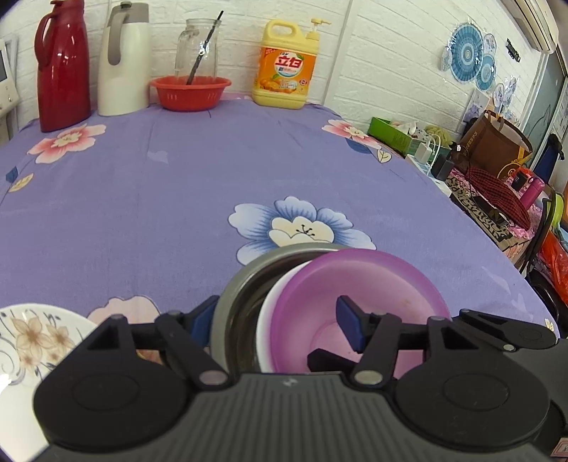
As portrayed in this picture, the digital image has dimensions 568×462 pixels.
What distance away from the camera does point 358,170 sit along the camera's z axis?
1.333ft

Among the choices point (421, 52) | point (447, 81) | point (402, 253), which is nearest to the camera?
point (402, 253)

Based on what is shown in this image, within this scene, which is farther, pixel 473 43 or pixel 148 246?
pixel 473 43

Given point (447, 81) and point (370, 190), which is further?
point (447, 81)

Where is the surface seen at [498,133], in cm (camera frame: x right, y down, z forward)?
(76.9, -38.6, 71.6)

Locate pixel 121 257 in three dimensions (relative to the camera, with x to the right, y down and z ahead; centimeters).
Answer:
(-14.1, 1.7, 18.4)

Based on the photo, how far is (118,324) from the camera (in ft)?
0.255

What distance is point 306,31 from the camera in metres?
0.540

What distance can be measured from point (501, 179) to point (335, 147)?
863mm

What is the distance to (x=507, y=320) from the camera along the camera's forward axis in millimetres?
135

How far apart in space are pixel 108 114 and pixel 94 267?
0.443 meters

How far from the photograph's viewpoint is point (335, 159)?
41.9 centimetres

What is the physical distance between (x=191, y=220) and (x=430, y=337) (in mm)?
220

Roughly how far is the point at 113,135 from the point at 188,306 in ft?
1.188

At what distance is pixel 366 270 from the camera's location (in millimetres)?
152

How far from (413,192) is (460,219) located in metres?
0.092

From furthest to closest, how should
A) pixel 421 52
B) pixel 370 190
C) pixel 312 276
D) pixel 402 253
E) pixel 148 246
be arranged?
pixel 421 52, pixel 370 190, pixel 402 253, pixel 148 246, pixel 312 276

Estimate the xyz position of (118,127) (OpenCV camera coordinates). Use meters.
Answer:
(-0.320, -0.200, 0.375)

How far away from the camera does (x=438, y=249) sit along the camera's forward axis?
290mm

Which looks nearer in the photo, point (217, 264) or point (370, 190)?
point (217, 264)

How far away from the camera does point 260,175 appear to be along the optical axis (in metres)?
0.327

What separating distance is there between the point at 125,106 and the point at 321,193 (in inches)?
17.97

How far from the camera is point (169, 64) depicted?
0.517 metres
